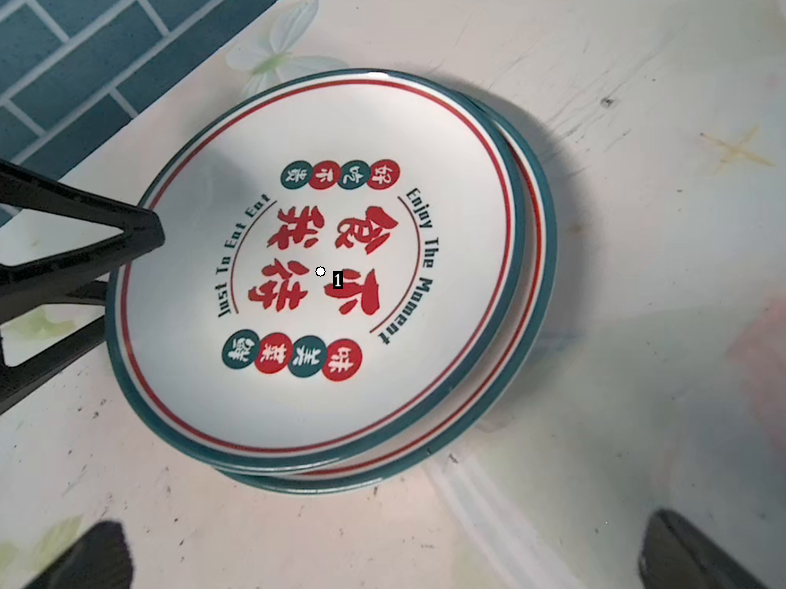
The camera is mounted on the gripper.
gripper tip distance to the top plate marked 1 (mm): 169
